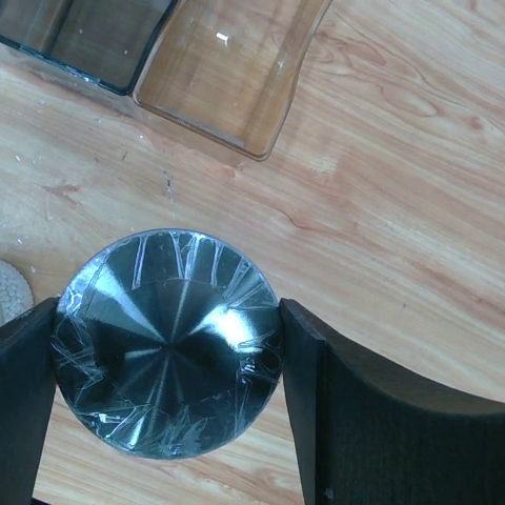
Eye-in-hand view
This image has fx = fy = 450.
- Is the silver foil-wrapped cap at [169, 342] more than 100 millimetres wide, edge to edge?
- no
